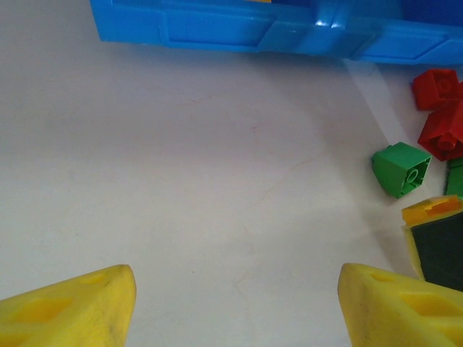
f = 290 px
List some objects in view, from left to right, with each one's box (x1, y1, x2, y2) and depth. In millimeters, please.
blue plastic bin: [90, 0, 463, 65], 218 mm
green toy block: [372, 142, 431, 198], 221 mm
red toy block: [412, 69, 463, 111], 259 mm
red toy block: [418, 101, 463, 161], 247 mm

